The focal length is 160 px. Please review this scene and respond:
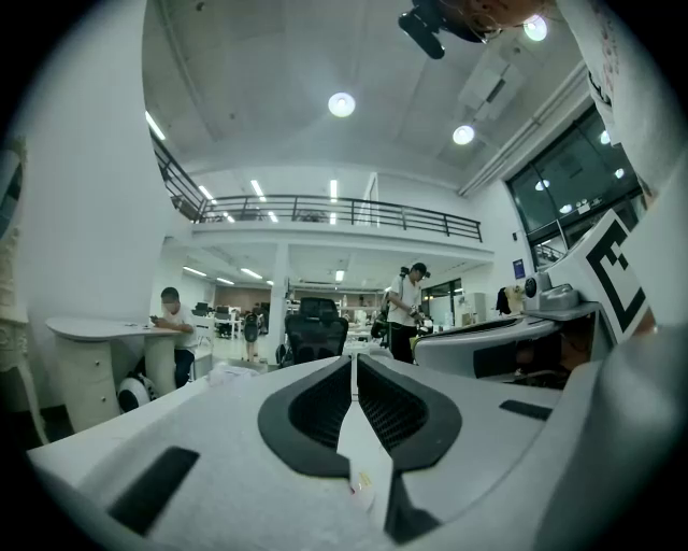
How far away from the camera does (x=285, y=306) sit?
307.1 centimetres

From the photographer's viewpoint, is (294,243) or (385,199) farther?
(385,199)

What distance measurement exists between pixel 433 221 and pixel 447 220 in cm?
52.7

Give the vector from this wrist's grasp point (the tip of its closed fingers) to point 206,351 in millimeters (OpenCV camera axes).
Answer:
(-1851, 931, 1496)

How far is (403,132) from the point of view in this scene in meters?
3.807

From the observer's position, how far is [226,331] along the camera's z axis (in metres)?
5.325

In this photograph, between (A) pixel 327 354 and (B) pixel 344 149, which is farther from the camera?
(B) pixel 344 149

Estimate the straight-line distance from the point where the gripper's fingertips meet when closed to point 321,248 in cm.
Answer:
354.6

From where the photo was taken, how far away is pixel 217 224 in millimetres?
3089

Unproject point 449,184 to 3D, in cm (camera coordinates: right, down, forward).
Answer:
(335.4, -303.2, 448.5)

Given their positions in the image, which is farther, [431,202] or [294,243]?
[431,202]

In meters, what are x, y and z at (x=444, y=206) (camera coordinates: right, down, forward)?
(2.989, -2.180, 4.438)

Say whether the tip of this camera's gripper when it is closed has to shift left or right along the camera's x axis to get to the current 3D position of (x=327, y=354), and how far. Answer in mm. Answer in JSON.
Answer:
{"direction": "left", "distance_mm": 185}

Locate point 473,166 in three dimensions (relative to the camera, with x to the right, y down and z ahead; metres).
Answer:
(4.234, -3.723, 4.093)

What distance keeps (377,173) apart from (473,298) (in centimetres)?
475.2

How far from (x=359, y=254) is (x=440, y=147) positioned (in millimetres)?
4534

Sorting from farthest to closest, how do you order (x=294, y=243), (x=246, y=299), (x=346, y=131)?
(x=246, y=299)
(x=346, y=131)
(x=294, y=243)

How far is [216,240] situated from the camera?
10.167 feet

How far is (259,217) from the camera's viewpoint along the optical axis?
3671mm

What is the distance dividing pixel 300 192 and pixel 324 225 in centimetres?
388.3

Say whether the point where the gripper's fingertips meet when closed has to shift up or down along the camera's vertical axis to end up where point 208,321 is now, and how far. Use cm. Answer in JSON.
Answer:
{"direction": "down", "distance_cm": 54.2}

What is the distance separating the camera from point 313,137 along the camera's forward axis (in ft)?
12.575

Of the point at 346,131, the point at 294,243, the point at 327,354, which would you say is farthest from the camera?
the point at 346,131

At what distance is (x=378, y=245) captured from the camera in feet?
11.520

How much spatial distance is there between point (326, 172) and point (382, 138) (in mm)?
2202

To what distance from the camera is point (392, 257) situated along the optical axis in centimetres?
412.4

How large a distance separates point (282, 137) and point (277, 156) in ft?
2.003
